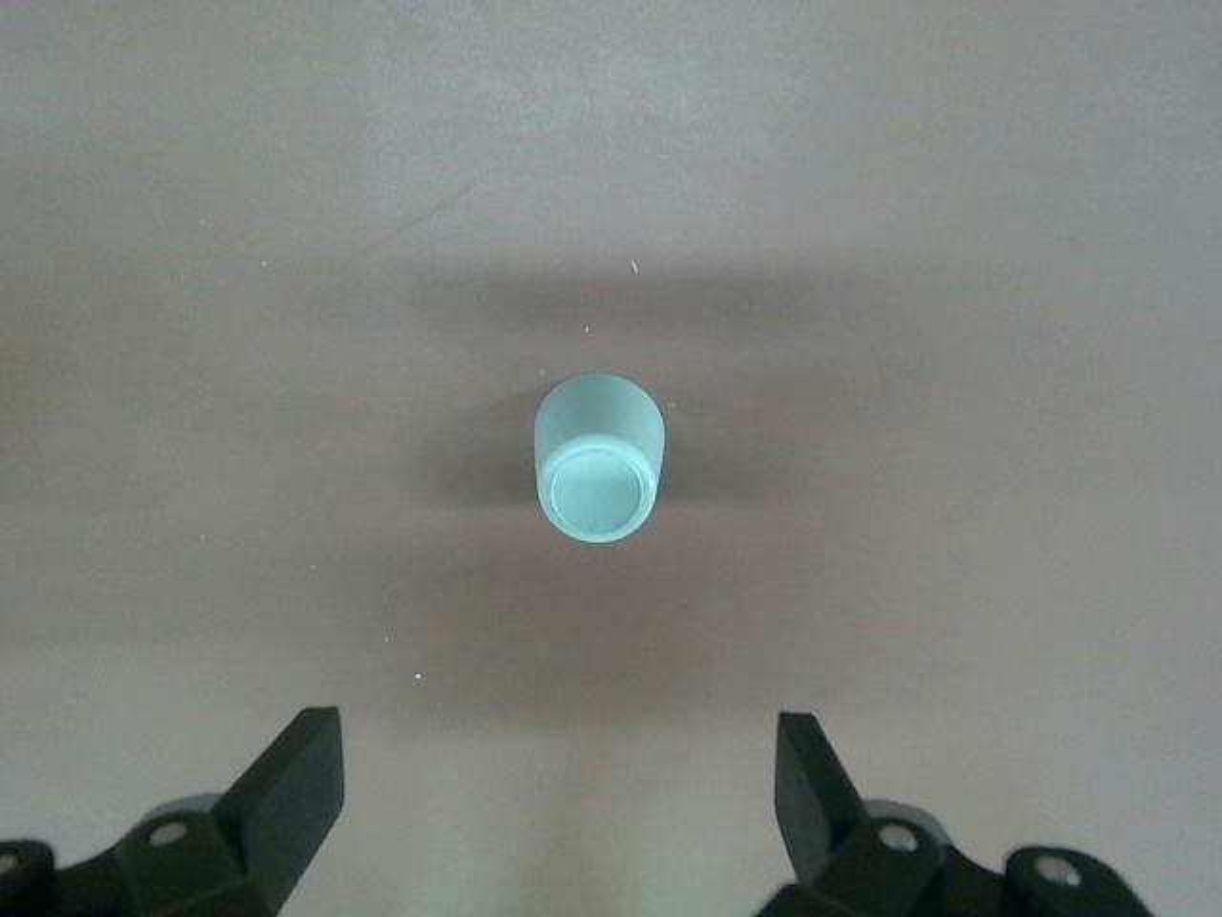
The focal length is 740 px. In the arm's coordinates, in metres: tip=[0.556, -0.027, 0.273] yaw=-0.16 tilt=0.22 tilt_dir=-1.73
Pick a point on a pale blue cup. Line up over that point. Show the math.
Pale blue cup: at (600, 430)
Spot straight below the gripper: (586, 456)
Offset right in the picture: about 0.007 m
Offset up in the picture: about 0.008 m
Picture right, in the arm's axes = (cos(yaw), sin(yaw)) = (cos(-0.16), sin(-0.16)) = (0.987, -0.159)
Picture up, in the arm's axes = (-sin(yaw), cos(yaw)) = (0.159, 0.987)
Move = offset right * picture right + offset up * picture up = 0.007 * (0.987, -0.159) + 0.008 * (0.159, 0.987) = (0.008, 0.007) m
Goal = tip + move = (0.556, -0.027) + (0.008, 0.007) = (0.564, -0.020) m
Length of the move = sqrt(0.008^2 + 0.007^2) = 0.011 m
Lined up before the move (within 0.02 m)? 0.011 < 0.02, so yes
